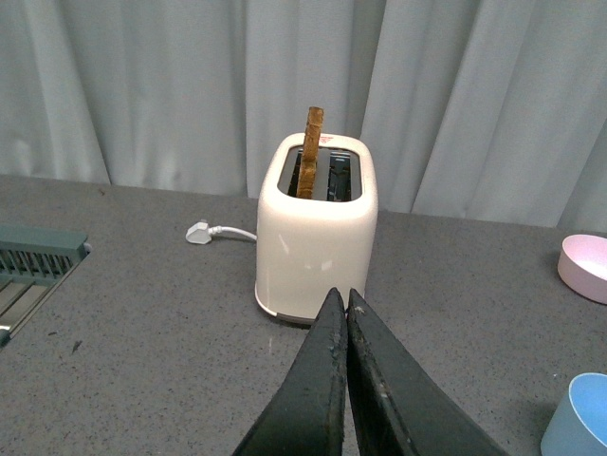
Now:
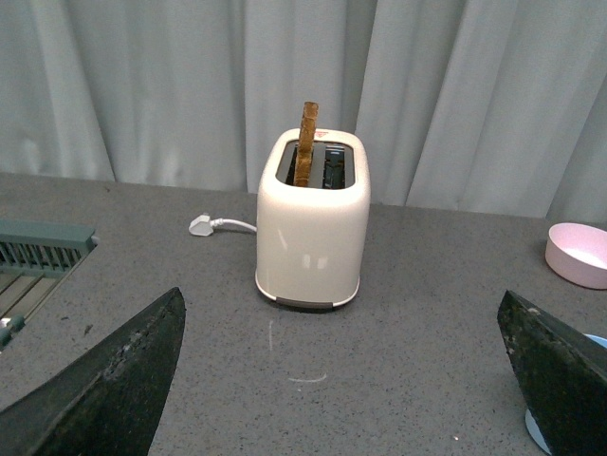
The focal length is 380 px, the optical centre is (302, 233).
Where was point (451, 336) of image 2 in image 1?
[461, 357]
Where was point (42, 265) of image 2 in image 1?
[32, 272]
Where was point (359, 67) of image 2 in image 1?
[366, 69]
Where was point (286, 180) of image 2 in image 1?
[289, 190]
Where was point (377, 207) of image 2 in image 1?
[382, 214]
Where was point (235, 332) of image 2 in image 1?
[233, 350]
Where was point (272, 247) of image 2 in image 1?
[273, 261]
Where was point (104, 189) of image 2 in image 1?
[99, 192]
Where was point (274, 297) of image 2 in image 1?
[274, 313]
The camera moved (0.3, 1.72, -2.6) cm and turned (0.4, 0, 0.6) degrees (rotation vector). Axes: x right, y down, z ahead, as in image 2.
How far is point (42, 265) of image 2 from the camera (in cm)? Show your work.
Same point in image 1: (32, 272)
Lens distortion: small
Corrected for the turn = (32, 272) rotated by (-0.4, 0, -0.6) degrees = (32, 278)
Shift in y = 278 - 265 = 13 px
Pixels from centre = 278 - 233 = 45 px
Depth = (focal length · move down - pixels from centre · move ahead) / shift = (380 · 1.72 - 45 · (-2.6)) / 13 = (653.6 - (-117)) / 13 = 770.6 / 13 = 59.3 cm
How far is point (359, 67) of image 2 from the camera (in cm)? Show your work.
Same point in image 1: (366, 69)
Lens distortion: small
Corrected for the turn = (366, 69) rotated by (-0.4, 0, -0.6) degrees = (364, 71)
Shift in x = 364 - 359 = 5 px, too small to triangulate
Depth ≈ 61.6 cm
